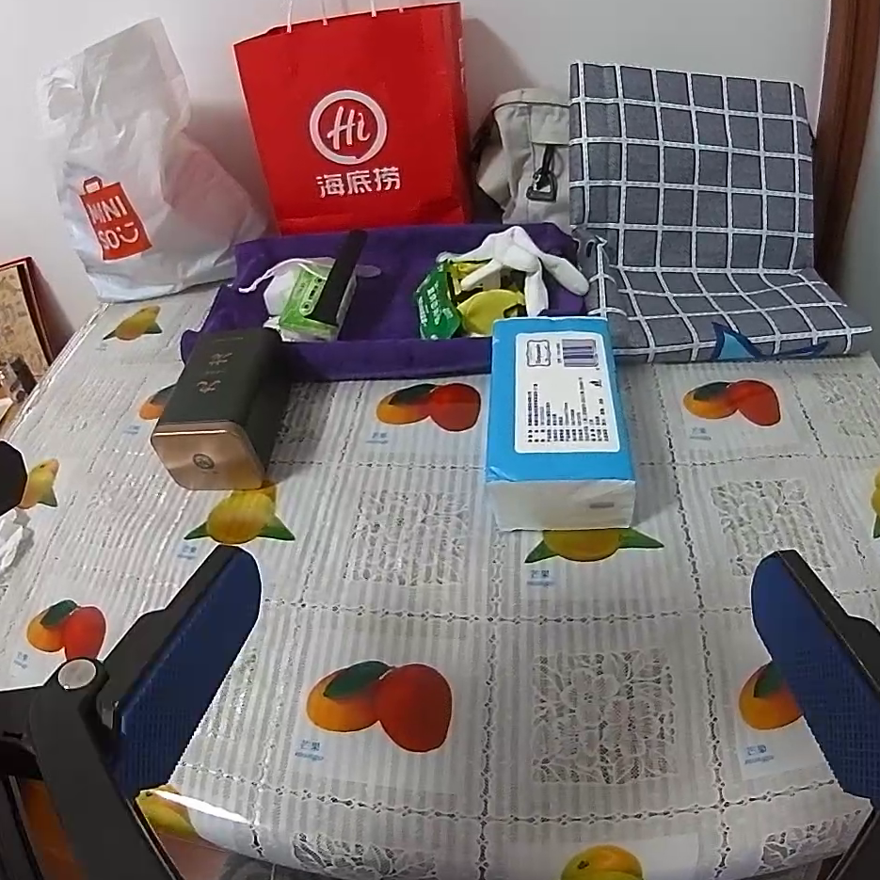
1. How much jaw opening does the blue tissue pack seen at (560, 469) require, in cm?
9 centimeters
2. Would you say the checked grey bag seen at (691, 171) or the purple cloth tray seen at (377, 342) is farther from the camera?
the checked grey bag
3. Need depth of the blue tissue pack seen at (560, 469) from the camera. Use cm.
34 centimeters
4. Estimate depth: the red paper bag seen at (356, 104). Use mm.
535 millimeters
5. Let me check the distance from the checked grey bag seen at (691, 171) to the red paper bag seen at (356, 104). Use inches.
14 inches
